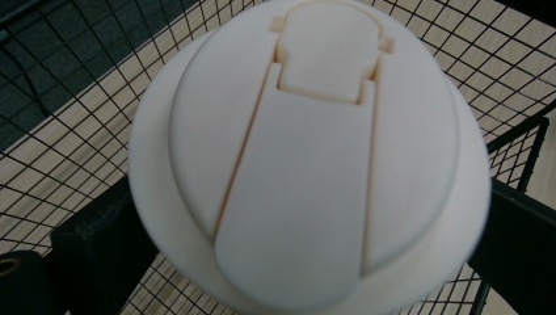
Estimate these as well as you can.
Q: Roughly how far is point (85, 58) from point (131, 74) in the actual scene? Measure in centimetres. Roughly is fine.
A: 105 centimetres or so.
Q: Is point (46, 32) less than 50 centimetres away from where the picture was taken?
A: No.
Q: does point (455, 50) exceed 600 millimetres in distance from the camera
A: No.
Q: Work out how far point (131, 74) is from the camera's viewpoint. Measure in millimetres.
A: I'd say 294 millimetres.
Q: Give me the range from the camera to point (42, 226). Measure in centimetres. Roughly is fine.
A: Depth: 23 centimetres.
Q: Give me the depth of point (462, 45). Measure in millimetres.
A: Point (462, 45) sits about 329 millimetres away.
